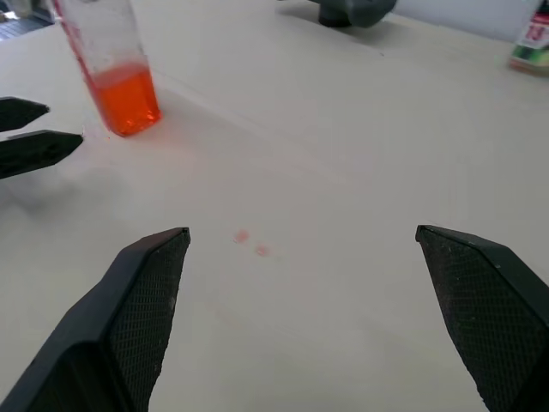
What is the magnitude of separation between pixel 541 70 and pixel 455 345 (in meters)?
0.495

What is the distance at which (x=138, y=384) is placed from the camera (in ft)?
0.214

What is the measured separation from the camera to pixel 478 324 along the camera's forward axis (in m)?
0.073

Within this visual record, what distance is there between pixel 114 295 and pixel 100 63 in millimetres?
298

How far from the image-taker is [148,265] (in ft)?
0.238

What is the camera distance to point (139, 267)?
0.070 meters

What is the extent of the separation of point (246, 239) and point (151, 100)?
0.641 feet

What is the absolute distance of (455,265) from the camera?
0.272ft

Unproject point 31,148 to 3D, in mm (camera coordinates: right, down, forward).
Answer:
(-178, -44, 251)

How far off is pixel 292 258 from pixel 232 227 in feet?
0.176

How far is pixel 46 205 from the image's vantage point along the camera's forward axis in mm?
278

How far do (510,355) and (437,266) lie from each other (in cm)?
3.0

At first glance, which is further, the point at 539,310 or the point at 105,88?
the point at 105,88

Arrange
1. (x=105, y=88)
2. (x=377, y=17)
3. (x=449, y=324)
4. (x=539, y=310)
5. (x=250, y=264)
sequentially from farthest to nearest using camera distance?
1. (x=377, y=17)
2. (x=105, y=88)
3. (x=250, y=264)
4. (x=449, y=324)
5. (x=539, y=310)

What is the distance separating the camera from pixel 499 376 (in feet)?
0.218

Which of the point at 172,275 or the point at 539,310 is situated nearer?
the point at 539,310

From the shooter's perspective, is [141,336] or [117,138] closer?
[141,336]

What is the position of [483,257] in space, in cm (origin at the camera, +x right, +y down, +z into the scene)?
(4.7, 1.1, 7.3)

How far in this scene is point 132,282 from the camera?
2.60 inches

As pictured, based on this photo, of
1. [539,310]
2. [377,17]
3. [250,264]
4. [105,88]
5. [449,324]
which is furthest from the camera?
[377,17]

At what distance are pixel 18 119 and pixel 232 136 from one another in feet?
0.629

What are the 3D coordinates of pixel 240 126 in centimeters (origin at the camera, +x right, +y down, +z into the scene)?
(-3.0, -8.4, 35.4)

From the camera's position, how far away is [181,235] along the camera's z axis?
0.318 ft
